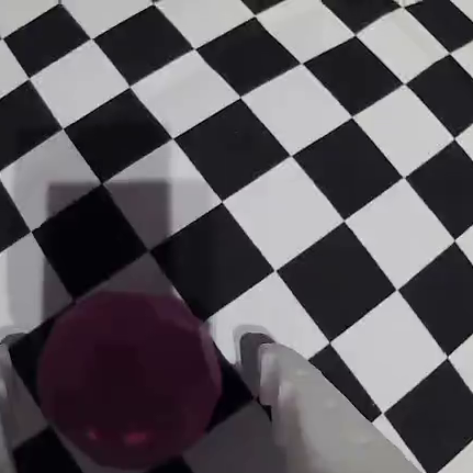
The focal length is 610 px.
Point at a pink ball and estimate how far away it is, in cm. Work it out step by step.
Location: (127, 380)
Edge pixels: (66, 312), (195, 441)
Apparent size = √((195 - 66)² + (441 - 312)²) = 182 px
Physical size ≈ 3.2 cm
Depth = focal length · physical size / apparent size = 610 · 3.2 / 182 = 10.7 cm
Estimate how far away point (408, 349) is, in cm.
12.8
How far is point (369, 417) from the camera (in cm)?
12.4
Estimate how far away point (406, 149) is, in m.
0.142
